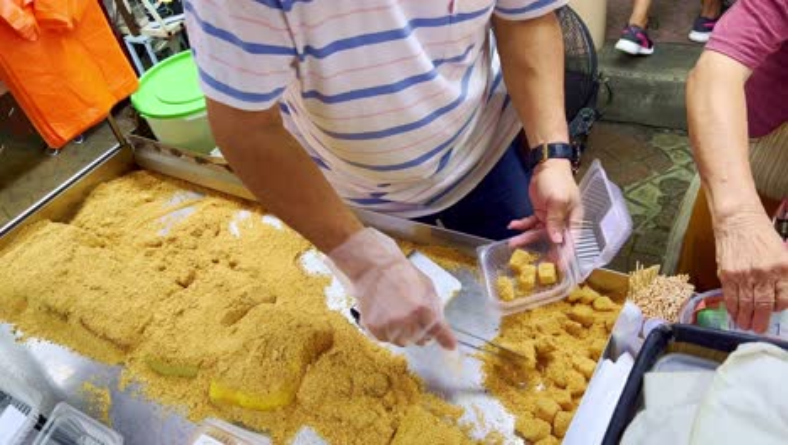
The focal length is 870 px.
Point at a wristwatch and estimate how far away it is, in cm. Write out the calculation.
Position in the image: (554, 154)
Edges: (526, 157), (580, 152)
Span in the image = √((580 − 526)² + (157 − 152)²) = 54 px
True span ≈ 7.0 cm
Distance = focal length × true span / span in the image = 870 × 7.0 / 54 = 112.8 cm
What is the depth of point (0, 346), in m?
1.249
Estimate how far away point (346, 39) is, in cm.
92.7
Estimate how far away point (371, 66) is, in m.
0.952
